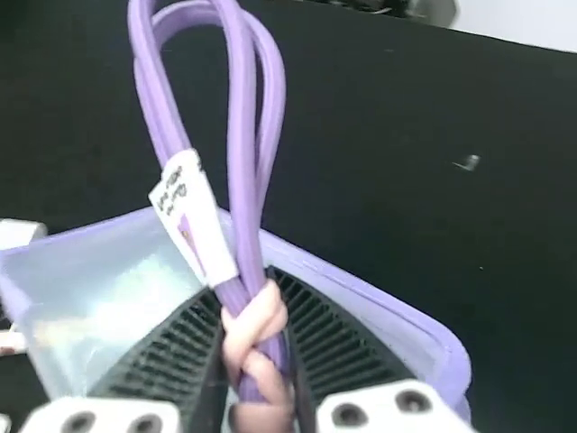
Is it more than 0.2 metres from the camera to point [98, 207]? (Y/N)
Y
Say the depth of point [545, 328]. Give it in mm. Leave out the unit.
266
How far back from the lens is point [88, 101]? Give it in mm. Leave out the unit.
311
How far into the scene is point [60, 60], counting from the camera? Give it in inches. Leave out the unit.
12.8
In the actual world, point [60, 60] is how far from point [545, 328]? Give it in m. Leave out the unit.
0.403
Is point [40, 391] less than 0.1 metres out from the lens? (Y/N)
N
